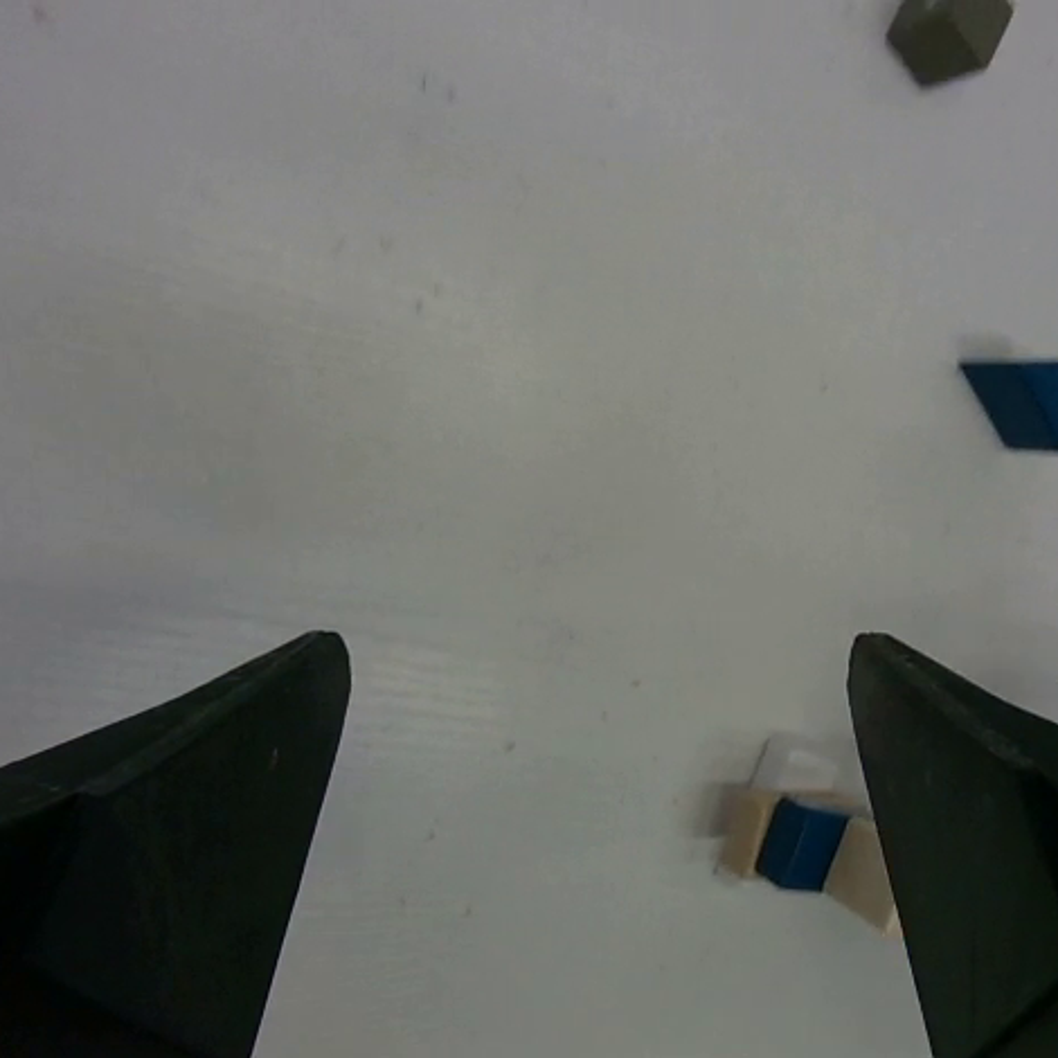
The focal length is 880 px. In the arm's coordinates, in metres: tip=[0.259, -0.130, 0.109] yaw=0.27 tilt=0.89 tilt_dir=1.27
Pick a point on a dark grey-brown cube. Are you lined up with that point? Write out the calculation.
Dark grey-brown cube: pixel (946, 39)
Going straight down, the gripper lands at: (368, 586)
Offset right in the picture ≈ 0.212 m
Offset up in the picture ≈ 0.187 m
Picture right, in the arm's axes = (cos(yaw), sin(yaw)) = (cos(0.27), sin(0.27)) = (0.964, 0.267)
Picture up, in the arm's axes = (-sin(yaw), cos(yaw)) = (-0.267, 0.964)
Move = offset right · picture right + offset up · picture up = 0.212 · (0.964, 0.267) + 0.187 · (-0.267, 0.964) = (0.154, 0.237) m
Target = tip + move = (0.259, -0.130) + (0.154, 0.237) = (0.413, 0.107) m
Distance to move = √(0.154² + 0.237²) = 0.283 m
Lined up (within 0.02 m)? 0.283 ≥ 0.02, so no
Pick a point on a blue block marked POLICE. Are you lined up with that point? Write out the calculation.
Blue block marked POLICE: pixel (1020, 395)
Going straight down, the gripper lands at: (368, 586)
Offset right in the picture ≈ 0.283 m
Offset up in the picture ≈ 0.061 m
Picture right, in the arm's axes = (cos(yaw), sin(yaw)) = (cos(0.27), sin(0.27)) = (0.964, 0.267)
Picture up, in the arm's axes = (-sin(yaw), cos(yaw)) = (-0.267, 0.964)
Move = offset right · picture right + offset up · picture up = 0.283 · (0.964, 0.267) + 0.061 · (-0.267, 0.964) = (0.257, 0.134) m
Target = tip + move = (0.259, -0.130) + (0.257, 0.134) = (0.516, 0.004) m
Distance to move = √(0.257² + 0.134²) = 0.290 m
Lined up (within 0.02 m)? 0.290 ≥ 0.02, so no
